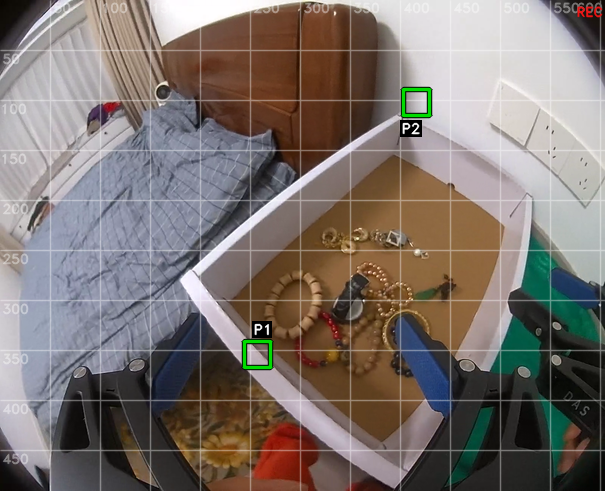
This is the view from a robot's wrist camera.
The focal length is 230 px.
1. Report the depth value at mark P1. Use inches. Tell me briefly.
Measured from the camera, mark P1 is 7.3 in away.
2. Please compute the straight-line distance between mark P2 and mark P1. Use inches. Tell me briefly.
As the crow flies, mark P2 to mark P1 is 20.8 in.
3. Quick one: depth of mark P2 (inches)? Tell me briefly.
The depth of mark P2 is 14.9 in.
